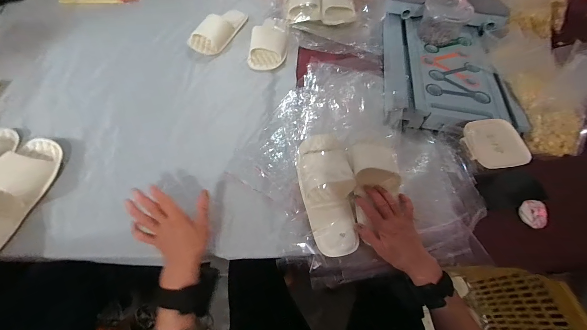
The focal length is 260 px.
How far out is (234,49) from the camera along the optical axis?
772 mm

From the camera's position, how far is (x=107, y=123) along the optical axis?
23.67 inches

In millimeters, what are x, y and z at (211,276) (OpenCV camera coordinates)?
(-342, 464, 1071)

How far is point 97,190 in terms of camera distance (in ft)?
1.72

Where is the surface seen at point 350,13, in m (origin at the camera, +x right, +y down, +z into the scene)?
(0.187, -0.496, 0.844)

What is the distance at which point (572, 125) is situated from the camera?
588 millimetres

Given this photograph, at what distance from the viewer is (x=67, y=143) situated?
1.828 ft

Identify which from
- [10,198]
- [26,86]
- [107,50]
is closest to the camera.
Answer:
[10,198]

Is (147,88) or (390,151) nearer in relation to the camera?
(390,151)

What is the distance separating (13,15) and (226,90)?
73.4 cm

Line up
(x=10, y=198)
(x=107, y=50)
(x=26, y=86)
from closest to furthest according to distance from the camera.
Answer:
(x=10, y=198) → (x=26, y=86) → (x=107, y=50)

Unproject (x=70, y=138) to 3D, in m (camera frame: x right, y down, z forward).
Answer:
(-0.485, -0.057, 0.563)

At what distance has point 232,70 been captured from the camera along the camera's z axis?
0.73m

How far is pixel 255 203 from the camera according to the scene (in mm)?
516

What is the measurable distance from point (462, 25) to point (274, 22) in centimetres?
57.3

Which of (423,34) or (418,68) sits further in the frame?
(423,34)

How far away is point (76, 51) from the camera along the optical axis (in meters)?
0.72

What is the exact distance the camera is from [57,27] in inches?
30.56

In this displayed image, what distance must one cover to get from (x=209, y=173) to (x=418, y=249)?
1.397 feet

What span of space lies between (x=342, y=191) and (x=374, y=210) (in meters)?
0.07

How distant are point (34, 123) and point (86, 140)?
0.480ft

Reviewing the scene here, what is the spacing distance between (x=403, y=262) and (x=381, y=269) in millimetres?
40

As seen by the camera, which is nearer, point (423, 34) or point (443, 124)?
point (443, 124)
